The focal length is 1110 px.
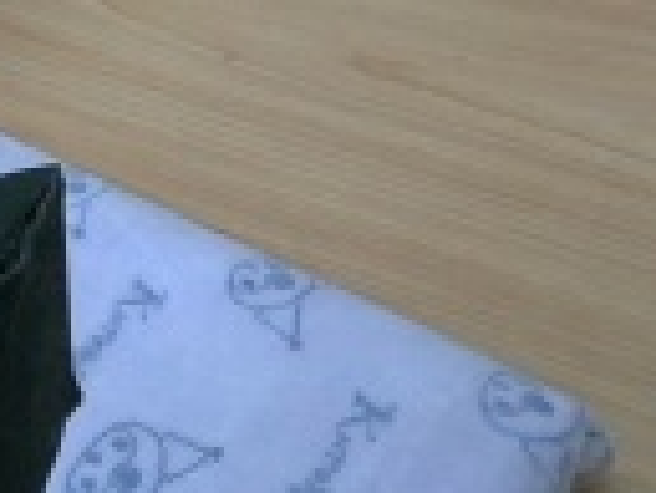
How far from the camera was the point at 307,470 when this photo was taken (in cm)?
20.2

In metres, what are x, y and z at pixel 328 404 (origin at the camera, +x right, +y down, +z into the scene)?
(0.000, 0.029, 0.209)

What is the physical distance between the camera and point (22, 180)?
9.7 centimetres

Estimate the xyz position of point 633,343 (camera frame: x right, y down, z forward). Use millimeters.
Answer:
(65, 20, 242)

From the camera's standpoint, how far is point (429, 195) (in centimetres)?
27.4

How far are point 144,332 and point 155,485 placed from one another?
0.114ft

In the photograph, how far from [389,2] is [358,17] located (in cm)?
1.1

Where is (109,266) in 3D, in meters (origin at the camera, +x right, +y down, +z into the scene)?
(-0.047, 0.004, 0.238)

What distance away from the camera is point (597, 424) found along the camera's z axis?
210mm

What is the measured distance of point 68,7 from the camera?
0.34 m

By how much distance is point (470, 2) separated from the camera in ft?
1.05

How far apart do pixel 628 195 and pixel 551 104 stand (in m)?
0.04

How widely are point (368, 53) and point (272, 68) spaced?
0.03 meters

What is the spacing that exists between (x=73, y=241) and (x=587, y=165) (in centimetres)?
12.6

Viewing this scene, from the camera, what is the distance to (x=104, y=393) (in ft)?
0.71

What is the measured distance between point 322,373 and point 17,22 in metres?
0.18

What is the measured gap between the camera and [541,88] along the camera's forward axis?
29.5 centimetres

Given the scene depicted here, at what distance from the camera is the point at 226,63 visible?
1.030 feet
